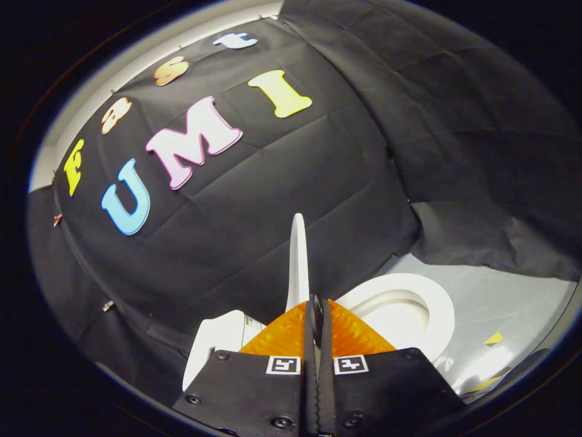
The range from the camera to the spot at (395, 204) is 34.3 inches.
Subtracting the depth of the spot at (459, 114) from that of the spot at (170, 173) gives 10.0 inches.
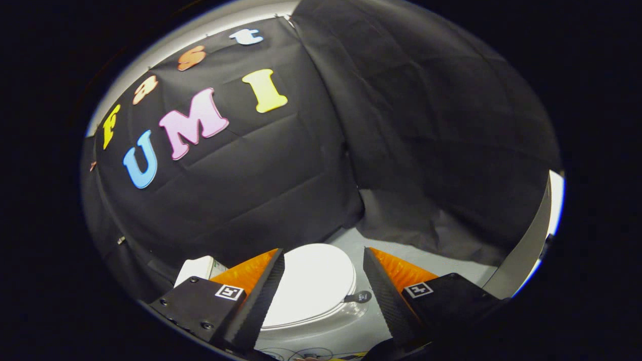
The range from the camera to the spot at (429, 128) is 21.1 inches.
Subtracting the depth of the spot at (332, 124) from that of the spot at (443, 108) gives -18.1 inches.
